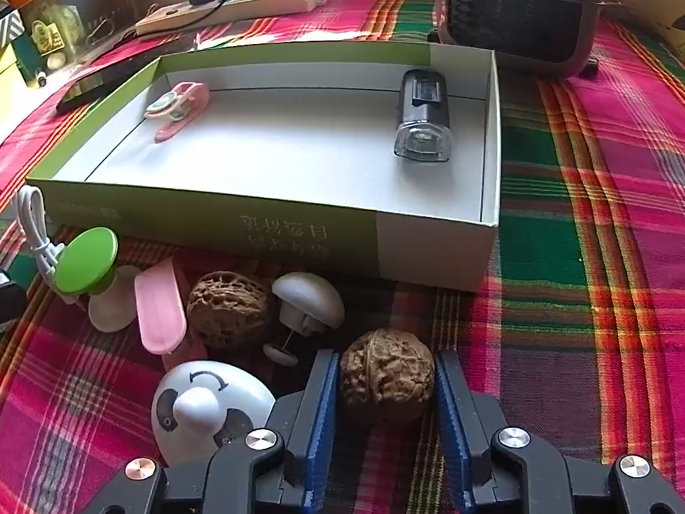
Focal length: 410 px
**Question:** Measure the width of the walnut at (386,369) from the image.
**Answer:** 0.026 meters.

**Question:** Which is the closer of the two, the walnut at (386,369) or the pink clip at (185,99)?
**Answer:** The walnut.

